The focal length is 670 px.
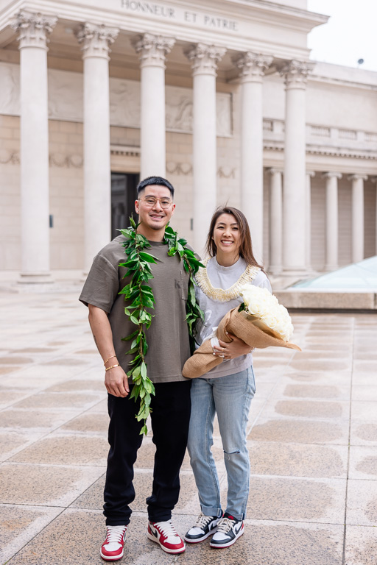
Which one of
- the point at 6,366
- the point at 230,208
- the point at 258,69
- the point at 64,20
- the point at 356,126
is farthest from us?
the point at 356,126

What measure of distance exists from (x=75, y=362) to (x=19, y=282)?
1905 centimetres

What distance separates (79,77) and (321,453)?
33.0 m

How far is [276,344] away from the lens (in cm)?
418

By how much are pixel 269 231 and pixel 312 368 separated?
37.9m

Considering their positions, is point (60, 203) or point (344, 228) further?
point (344, 228)

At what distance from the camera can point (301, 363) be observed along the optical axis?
36.3ft

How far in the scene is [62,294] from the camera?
92.4ft

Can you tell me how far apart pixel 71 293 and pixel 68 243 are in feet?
24.0

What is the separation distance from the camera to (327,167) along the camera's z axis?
47688 mm

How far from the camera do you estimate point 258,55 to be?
115 ft

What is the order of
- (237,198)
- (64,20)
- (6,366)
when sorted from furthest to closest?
(237,198) > (64,20) > (6,366)

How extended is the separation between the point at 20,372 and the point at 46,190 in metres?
20.5

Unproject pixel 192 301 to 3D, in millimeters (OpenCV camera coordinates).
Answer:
(27, 130, 4461)

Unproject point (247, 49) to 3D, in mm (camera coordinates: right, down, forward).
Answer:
(3101, -12192, 34906)

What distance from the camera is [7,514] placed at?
16.0 ft

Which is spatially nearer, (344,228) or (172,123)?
(172,123)

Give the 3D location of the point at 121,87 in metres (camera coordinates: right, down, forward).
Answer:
(-3.77, -10.95, 37.38)

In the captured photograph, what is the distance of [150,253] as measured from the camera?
441 centimetres

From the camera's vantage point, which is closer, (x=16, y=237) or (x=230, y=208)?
(x=230, y=208)

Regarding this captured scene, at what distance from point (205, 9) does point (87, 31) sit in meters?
6.74

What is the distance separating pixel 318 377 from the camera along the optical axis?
32.2 feet

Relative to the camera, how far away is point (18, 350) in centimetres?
1262
